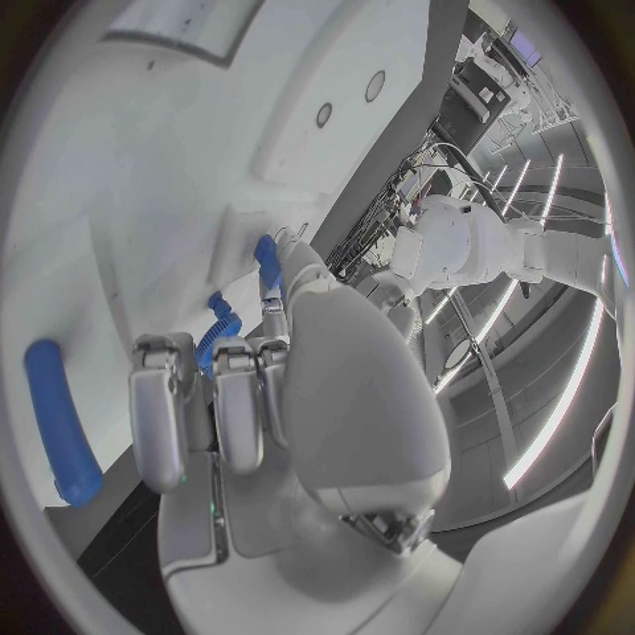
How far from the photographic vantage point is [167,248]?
0.215 feet

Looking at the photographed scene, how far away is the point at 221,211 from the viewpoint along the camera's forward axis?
0.08m

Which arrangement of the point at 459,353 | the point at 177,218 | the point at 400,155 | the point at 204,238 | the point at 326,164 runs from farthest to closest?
the point at 459,353 → the point at 400,155 → the point at 326,164 → the point at 204,238 → the point at 177,218

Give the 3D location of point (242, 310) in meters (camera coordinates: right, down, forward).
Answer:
(-0.085, -0.008, 0.209)

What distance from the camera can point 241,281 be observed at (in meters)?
0.16

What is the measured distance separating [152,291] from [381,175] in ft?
1.42

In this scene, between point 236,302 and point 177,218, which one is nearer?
point 177,218

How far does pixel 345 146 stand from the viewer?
0.12m

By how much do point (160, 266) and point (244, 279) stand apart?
0.09m

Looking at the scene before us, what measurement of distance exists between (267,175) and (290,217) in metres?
0.06

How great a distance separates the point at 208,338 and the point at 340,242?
0.46 metres

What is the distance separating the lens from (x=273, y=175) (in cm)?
8.5

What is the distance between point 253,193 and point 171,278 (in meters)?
0.06

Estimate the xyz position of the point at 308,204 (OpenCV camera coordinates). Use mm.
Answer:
(-3, -84, 152)

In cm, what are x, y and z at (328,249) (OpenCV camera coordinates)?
(4.3, -14.0, 43.9)

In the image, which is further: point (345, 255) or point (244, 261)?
point (345, 255)

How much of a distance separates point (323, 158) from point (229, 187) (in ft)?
0.23

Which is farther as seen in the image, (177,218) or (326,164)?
(326,164)

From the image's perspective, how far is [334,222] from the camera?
0.30 meters

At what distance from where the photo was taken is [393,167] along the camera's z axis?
0.36m

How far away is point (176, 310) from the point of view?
98 mm

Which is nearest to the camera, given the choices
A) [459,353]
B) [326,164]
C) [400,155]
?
[326,164]

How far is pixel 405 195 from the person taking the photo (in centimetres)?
66.6
